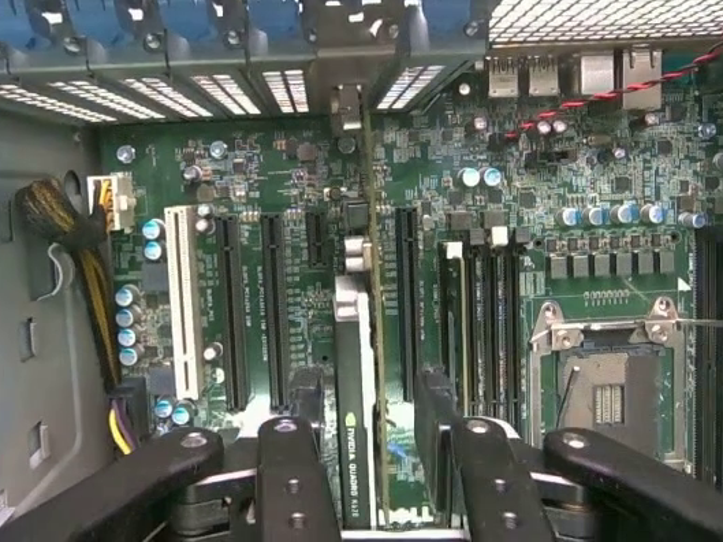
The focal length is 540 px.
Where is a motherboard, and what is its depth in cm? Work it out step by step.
Position in the image: (484, 240)
Opposite edges: (118, 324), (698, 274)
Apparent size = √((698 − 118)² + (324 − 274)²) = 582 px
True size ≈ 27.4 cm
Depth = focal length × true size / apparent size = 540 × 27.4 / 582 = 25.4 cm
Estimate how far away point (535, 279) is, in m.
0.254
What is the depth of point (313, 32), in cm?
13.4
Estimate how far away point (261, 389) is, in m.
0.252
